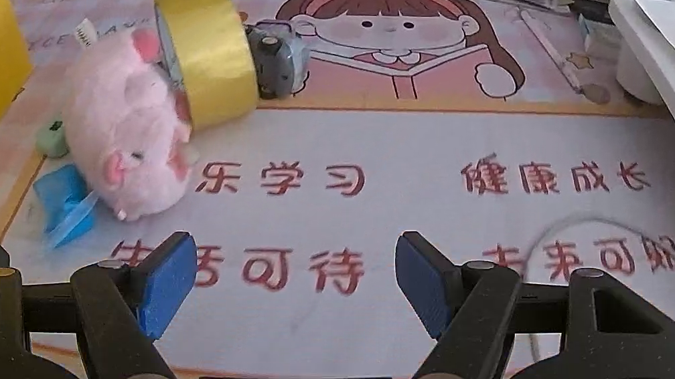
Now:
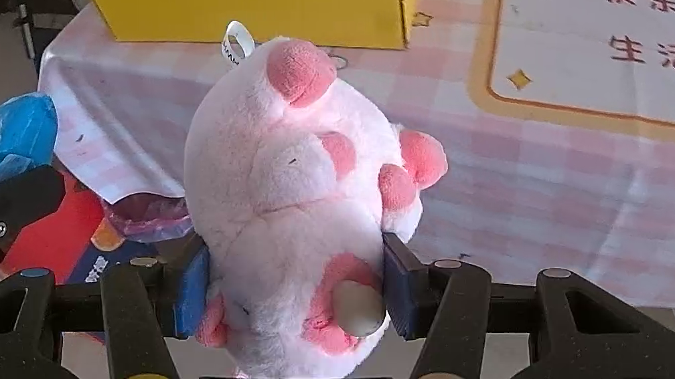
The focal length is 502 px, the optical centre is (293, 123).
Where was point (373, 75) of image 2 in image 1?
out of view
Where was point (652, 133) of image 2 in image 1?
hidden
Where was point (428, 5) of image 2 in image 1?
out of view
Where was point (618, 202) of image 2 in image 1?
out of view
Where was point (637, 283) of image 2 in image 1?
out of view
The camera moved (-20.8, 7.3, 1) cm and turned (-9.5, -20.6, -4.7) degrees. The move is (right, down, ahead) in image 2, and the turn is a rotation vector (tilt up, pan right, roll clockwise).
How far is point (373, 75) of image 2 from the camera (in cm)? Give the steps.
In image 1: out of view, so can't triangulate
Depth by eye ≈ 30.1 cm
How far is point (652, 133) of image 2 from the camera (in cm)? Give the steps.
In image 1: hidden, so can't triangulate
Depth by eye ≈ 22.4 cm
